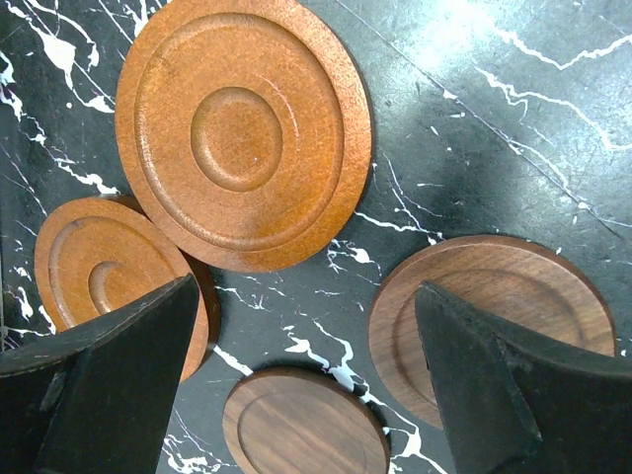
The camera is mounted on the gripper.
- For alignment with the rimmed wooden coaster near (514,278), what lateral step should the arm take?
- I'd say 0.076 m to the right.
